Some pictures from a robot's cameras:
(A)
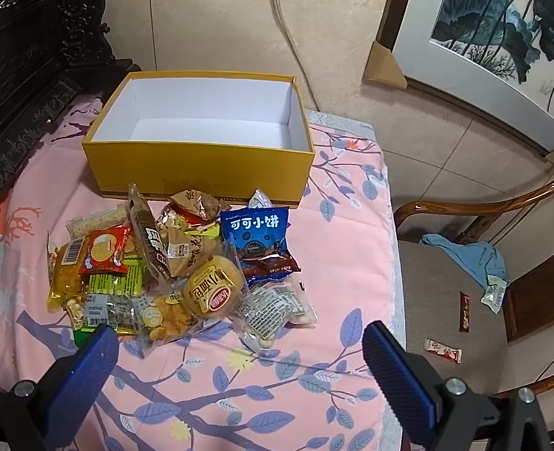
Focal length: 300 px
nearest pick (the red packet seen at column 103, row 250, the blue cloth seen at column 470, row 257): red packet
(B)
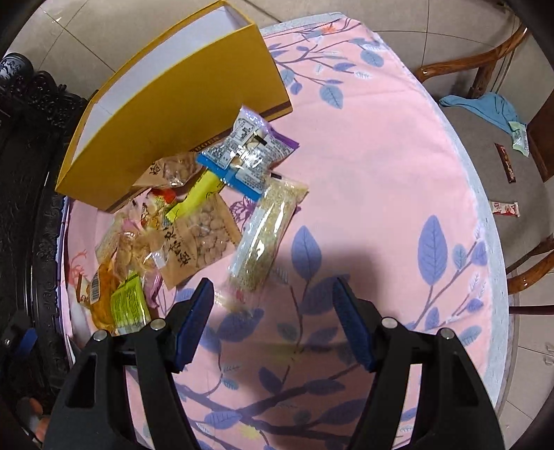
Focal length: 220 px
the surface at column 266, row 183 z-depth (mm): 197
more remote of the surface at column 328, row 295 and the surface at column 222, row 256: surface at column 222, row 256
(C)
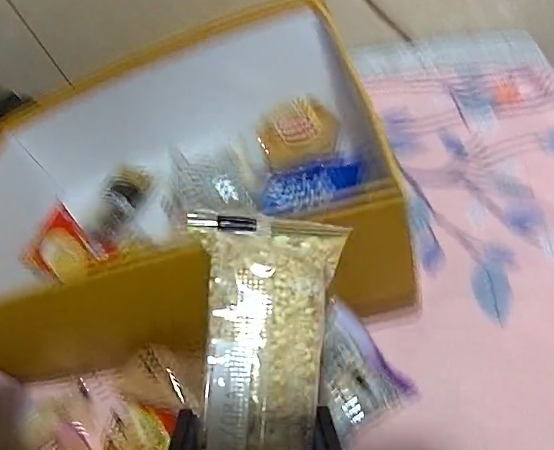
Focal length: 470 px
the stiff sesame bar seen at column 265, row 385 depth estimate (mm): 109
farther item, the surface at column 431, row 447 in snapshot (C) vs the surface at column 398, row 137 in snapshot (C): surface at column 398, row 137 in snapshot (C)
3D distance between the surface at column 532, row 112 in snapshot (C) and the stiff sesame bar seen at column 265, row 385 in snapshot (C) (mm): 367
